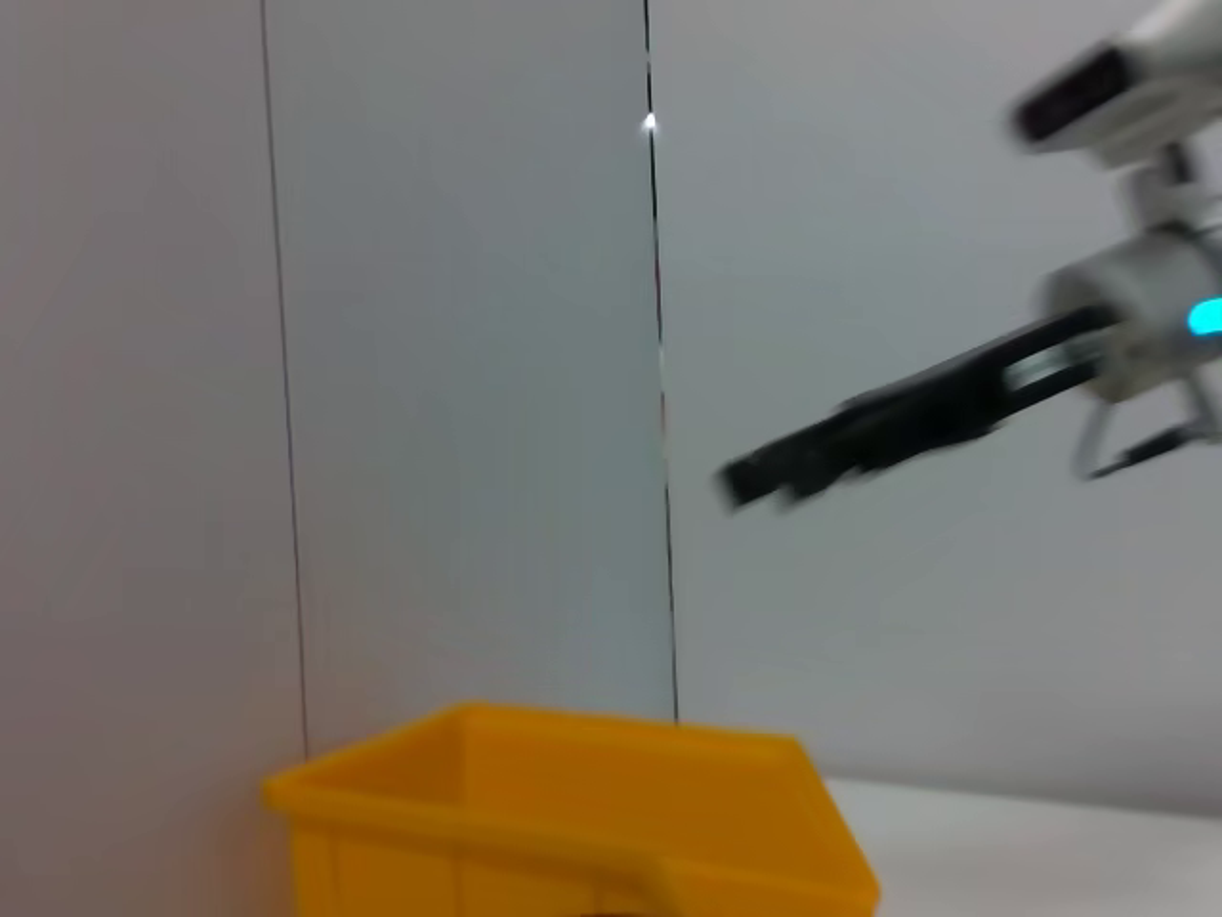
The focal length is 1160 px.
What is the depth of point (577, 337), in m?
0.771
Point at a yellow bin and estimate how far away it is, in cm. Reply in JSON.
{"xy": [608, 851], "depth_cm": 40.1}
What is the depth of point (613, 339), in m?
0.823
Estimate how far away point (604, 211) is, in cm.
80.6
